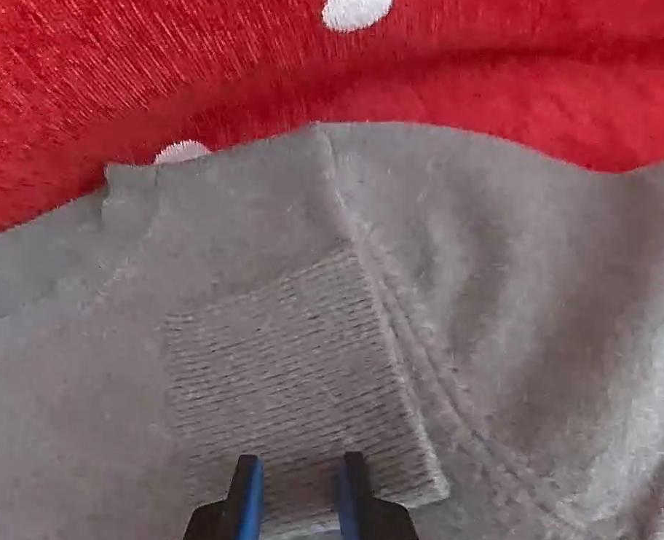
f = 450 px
> For this image, determine the depth of the point at <472, 197>.
Around 0.166 m.
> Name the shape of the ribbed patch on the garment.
Roughly rectangular
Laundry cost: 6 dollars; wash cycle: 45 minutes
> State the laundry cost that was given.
The laundry cost given is 6 dollars.
> From this vantage point, how far off is the point at <398, 304>?
The camera is 0.152 m from the point at <398, 304>.
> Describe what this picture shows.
A gripper with two dark fingers is held over a grey knitted garment with a ribbed patch, lying on a fuzzy red fabric with white spots.
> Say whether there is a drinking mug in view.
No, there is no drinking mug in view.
> Of the sweater @ <566, 297> and the point at <350, 473>, which lies nearer to the camera?
The point at <350, 473> is closest.
> I want to know how far the point at <131, 150> is from the sweater @ <566, 297>.
0.190 m
